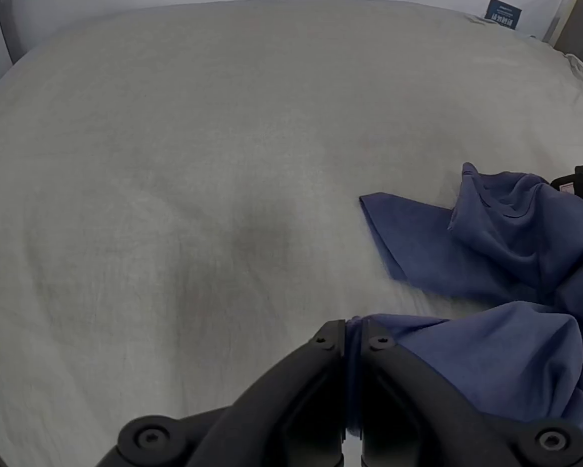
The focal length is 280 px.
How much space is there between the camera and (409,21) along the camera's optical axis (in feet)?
1.75

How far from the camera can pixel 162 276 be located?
0.696 ft

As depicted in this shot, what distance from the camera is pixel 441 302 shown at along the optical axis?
198 mm

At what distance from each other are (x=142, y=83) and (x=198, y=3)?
55.7 cm

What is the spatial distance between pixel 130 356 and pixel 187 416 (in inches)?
2.30

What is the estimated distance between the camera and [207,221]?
0.23 metres

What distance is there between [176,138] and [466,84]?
0.45 metres

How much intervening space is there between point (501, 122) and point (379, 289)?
0.34 m

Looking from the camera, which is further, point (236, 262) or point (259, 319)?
point (236, 262)

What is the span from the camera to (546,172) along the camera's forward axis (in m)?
0.27

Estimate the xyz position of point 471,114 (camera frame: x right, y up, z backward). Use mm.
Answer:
(252, 169, -321)

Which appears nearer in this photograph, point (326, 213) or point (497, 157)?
point (326, 213)

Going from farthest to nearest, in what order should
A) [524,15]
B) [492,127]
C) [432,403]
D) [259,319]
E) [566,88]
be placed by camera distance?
[524,15] → [566,88] → [492,127] → [259,319] → [432,403]

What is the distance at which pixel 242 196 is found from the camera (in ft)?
0.81

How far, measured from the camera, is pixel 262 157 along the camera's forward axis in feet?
0.89

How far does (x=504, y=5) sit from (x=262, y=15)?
93.9 centimetres

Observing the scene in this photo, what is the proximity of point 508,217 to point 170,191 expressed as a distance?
303 mm

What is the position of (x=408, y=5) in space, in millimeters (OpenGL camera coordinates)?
(330, 710, -633)

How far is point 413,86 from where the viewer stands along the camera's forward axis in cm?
35.1

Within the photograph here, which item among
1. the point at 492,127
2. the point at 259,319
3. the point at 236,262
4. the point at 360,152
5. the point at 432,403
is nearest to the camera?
the point at 432,403

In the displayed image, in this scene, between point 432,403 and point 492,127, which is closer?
point 432,403

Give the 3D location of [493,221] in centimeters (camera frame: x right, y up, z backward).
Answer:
(17.0, 0.6, -19.9)

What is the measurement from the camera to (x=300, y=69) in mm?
364
